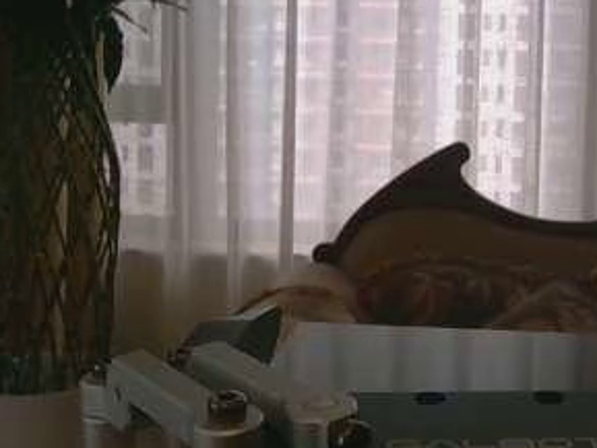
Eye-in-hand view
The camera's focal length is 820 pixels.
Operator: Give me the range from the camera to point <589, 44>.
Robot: 2.35 m
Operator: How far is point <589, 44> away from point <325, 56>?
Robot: 0.82 m
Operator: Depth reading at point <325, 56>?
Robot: 2.50 m
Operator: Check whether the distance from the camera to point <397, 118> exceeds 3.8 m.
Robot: no
